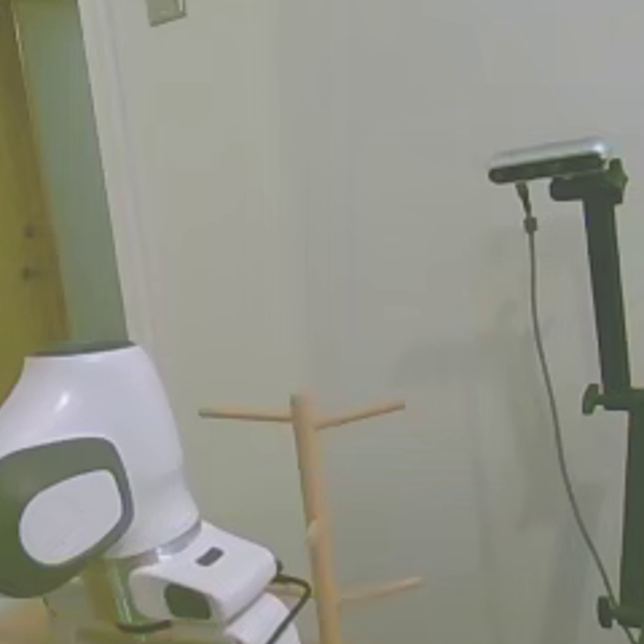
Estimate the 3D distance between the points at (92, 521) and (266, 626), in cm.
13.3
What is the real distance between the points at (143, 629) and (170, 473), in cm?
10.7
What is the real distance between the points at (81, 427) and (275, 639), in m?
0.178
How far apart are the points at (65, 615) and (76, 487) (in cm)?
18.2
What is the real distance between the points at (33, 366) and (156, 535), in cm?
12.8
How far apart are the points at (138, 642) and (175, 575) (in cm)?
8.7
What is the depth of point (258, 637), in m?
0.648
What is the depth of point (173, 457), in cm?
66.0
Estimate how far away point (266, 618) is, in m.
0.658
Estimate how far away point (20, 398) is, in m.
0.619
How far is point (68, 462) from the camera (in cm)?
59.2
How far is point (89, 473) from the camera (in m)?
0.599
